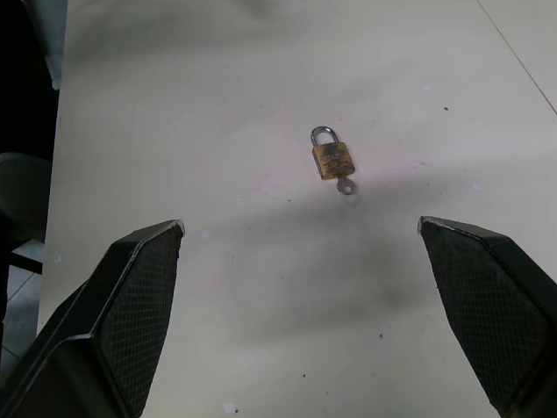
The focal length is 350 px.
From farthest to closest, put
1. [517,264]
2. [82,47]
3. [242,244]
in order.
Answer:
1. [82,47]
2. [242,244]
3. [517,264]

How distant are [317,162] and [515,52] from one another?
0.22m

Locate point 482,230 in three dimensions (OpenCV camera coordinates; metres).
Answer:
(0.049, 0.005, 0.082)

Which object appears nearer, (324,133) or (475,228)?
(475,228)

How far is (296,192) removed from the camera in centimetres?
22.2

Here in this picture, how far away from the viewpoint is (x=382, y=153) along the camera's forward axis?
0.24 m

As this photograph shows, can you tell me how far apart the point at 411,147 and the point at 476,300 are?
0.600 feet

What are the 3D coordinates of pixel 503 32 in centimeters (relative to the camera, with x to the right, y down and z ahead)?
(20.2, -15.9, 30.9)

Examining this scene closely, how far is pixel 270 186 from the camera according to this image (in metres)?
0.22

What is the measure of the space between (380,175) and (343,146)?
3.1 centimetres

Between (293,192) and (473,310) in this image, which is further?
(293,192)

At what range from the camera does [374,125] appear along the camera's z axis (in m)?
0.25

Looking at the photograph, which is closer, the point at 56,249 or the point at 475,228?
the point at 475,228

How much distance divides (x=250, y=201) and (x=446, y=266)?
14.4 cm

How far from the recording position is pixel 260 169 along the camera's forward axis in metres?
0.23

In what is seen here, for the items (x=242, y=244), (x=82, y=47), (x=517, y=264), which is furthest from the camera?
(x=82, y=47)

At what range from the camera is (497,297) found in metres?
0.07

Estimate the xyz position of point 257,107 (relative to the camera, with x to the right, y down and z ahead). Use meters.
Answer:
(-0.015, -0.074, 0.252)

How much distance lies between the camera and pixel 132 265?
0.224ft

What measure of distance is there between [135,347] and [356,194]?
0.18 meters

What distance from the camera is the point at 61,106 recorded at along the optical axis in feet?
0.83

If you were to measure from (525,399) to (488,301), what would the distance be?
0.02m

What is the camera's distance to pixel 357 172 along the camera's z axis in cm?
23.1
